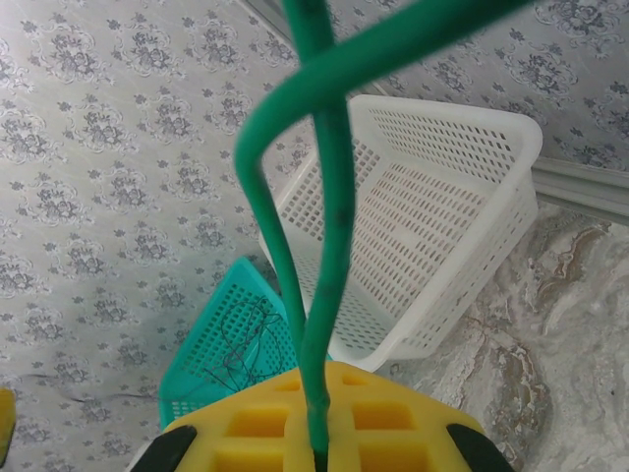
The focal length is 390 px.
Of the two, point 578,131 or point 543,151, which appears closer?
point 578,131

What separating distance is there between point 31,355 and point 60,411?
11.2 centimetres

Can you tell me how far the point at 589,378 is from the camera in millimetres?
287

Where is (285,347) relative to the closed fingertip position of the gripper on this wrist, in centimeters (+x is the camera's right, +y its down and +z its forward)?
(-4.7, 13.3, 48.8)

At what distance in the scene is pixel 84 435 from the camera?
2.040 feet

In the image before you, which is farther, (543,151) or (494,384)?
(543,151)

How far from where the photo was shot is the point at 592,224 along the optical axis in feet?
1.100

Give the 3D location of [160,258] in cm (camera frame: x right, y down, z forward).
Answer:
(-23.3, 3.3, 57.6)

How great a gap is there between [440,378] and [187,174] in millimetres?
421

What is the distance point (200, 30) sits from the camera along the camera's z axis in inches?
19.57

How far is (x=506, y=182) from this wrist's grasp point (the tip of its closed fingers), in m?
0.261

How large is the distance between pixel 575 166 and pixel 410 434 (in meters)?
0.425

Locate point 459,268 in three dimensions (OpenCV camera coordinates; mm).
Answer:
(112, 25, 298)

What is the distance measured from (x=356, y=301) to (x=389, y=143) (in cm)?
24.9

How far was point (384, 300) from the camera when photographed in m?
0.473

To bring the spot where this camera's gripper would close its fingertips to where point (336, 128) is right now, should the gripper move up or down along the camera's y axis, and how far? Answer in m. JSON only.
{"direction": "up", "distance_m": 0.047}

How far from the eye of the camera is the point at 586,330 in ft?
0.990

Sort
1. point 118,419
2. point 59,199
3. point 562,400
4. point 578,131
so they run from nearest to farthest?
point 562,400
point 578,131
point 59,199
point 118,419

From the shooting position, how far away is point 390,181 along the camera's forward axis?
0.573 metres

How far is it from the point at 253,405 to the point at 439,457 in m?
0.034

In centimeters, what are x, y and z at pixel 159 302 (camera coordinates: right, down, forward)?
(-24.4, 10.3, 59.8)

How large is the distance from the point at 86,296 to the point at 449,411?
1.980 ft

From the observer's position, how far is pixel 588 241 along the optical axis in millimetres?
331

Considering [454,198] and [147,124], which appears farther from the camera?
[147,124]

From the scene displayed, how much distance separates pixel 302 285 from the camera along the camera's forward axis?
45.3 cm

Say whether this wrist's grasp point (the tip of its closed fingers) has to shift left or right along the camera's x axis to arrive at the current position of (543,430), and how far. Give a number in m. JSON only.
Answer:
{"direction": "right", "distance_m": 0.174}

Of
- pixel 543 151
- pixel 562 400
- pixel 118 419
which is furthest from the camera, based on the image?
pixel 118 419
